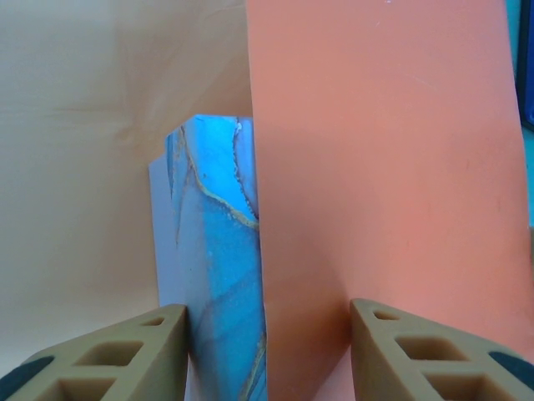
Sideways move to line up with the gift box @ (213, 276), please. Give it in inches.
Left: 0.5 inches
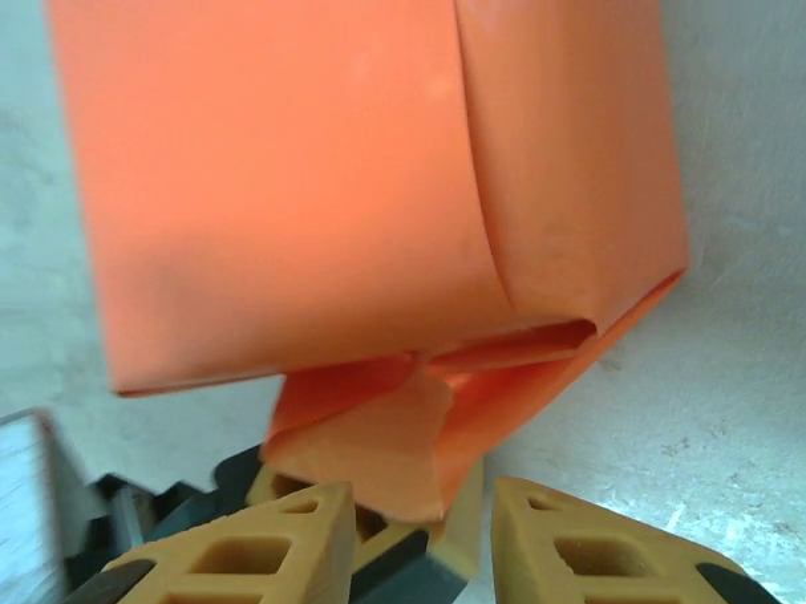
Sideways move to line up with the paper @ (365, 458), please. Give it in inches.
Left: 0.6 inches
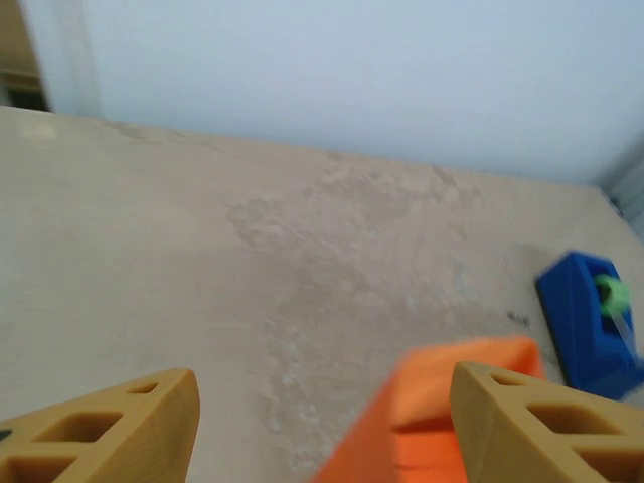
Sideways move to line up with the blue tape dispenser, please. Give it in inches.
Right: 11.2 inches
